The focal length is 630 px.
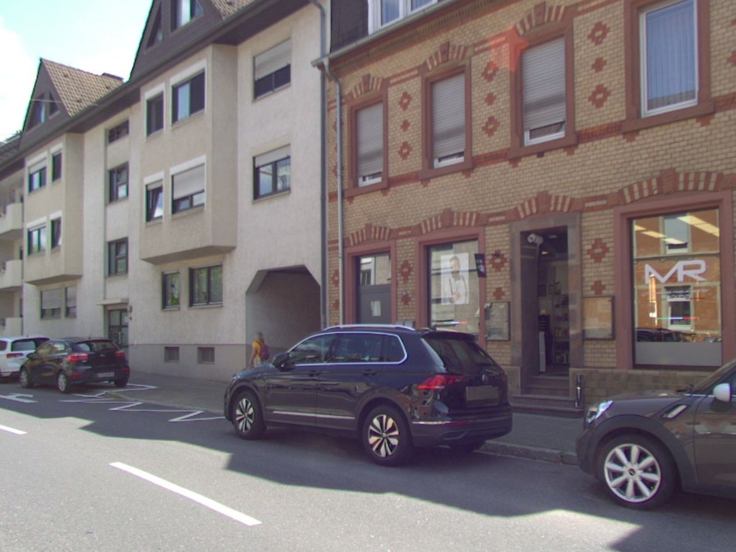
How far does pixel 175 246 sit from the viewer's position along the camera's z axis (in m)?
19.4

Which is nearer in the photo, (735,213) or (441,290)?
(735,213)

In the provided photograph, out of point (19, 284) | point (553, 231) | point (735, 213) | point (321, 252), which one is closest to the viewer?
point (735, 213)

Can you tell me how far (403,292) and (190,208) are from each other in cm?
860

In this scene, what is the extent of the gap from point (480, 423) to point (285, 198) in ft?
42.4

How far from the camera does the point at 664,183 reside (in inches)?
383

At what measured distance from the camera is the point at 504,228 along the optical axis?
11680 millimetres

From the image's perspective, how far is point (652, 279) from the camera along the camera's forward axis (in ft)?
32.5

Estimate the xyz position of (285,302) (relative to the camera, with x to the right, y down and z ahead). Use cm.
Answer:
(-244, 77, 1863)

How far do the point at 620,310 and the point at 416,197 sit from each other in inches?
194

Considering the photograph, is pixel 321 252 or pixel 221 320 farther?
pixel 221 320

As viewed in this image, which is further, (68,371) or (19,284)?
(19,284)

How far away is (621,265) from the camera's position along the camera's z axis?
10083 millimetres

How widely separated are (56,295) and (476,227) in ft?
73.5

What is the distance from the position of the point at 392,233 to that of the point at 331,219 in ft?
6.74

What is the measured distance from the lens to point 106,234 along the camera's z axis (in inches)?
973

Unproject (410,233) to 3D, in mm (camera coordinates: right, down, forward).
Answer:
(904, -878, 13374)

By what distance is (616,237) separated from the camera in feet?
33.4

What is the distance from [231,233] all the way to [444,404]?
40.7 ft

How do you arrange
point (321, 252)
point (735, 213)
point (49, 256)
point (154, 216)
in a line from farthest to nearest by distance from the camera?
point (49, 256), point (154, 216), point (321, 252), point (735, 213)

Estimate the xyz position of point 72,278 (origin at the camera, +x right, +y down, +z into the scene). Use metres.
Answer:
(-11.99, 0.14, 25.83)

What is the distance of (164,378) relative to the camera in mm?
20610

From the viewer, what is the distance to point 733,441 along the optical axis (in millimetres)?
4798
